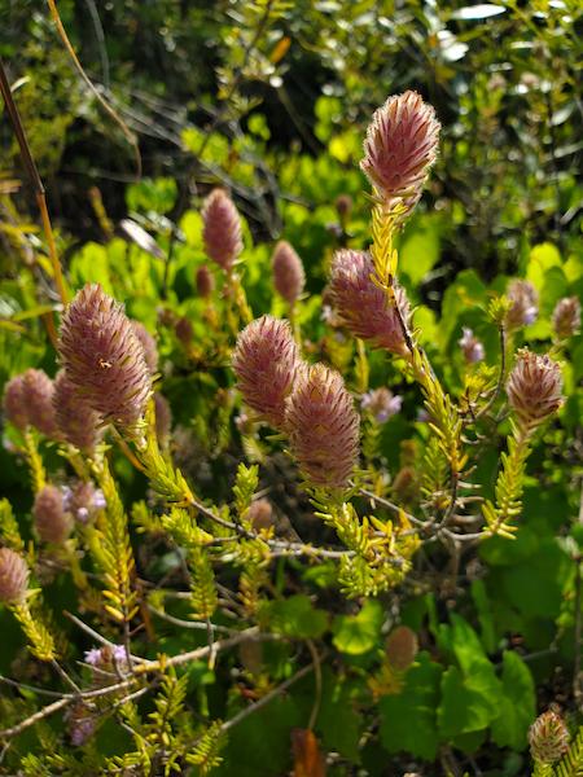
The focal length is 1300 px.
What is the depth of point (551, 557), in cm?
44.5
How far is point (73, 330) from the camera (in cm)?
30.2
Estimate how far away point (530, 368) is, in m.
0.317
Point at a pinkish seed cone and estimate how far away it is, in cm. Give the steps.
Location: (105, 356)
Edge pixels: (80, 290), (130, 426)
Size in pixels = √((130 - 80)² + (426 - 290)²) = 145 px
Real size ≈ 3.4 cm
Distance = focal length × real size / size in pixels = 1300 × 3.4 / 145 = 30.5 cm
